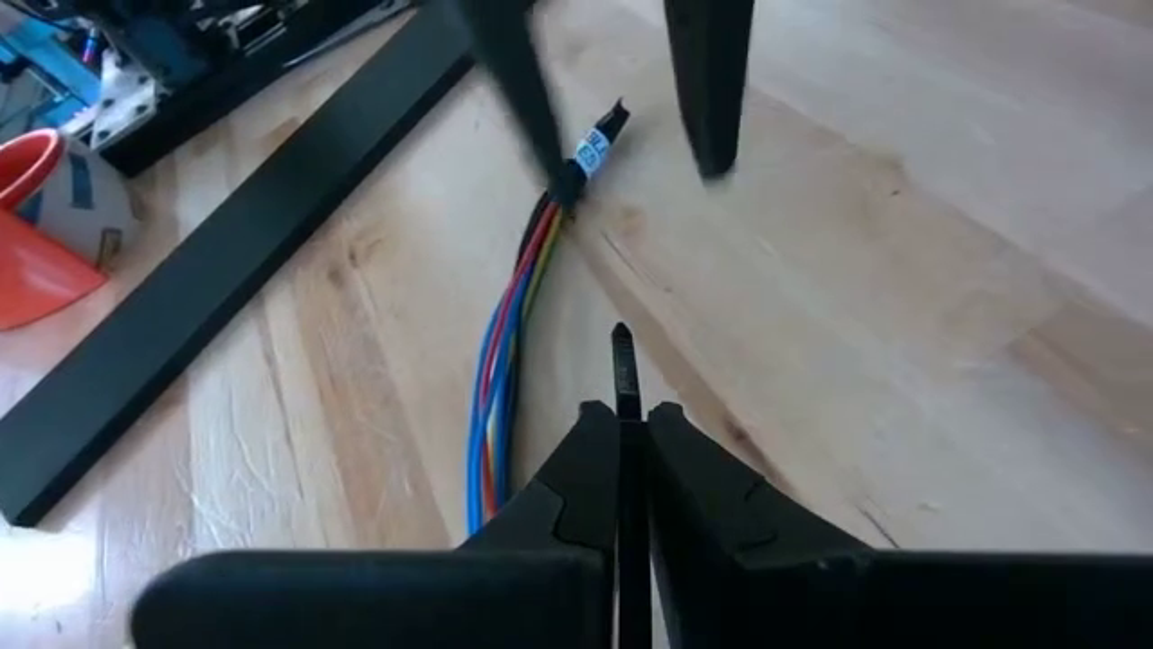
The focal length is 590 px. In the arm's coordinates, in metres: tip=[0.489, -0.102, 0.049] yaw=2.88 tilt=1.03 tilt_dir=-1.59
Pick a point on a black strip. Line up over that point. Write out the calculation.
Black strip: pixel (78, 411)
Going straight down, the gripper lands at: (697, 517)
Gap right in the picture ~ -0.254 m
Gap up in the picture ~ 0.067 m
Picture right, in the arm's axes = (cos(yaw), sin(yaw)) = (cos(2.88), sin(2.88)) = (-0.966, 0.259)
Picture up, in the arm's axes = (-sin(yaw), cos(yaw)) = (-0.259, -0.966)
Move = gap right * picture right + gap up * picture up = -0.254 * (-0.966, 0.259) + 0.067 * (-0.259, -0.966) = (0.228, -0.131) m
New position = tip + move = (0.489, -0.102) + (0.228, -0.131) = (0.717, -0.233) m
Distance to move = sqrt(0.228**2 + (-0.131)**2) = 0.263 m
Lined up to begin with (within 0.02 m)? 0.263 >= 0.02, so no
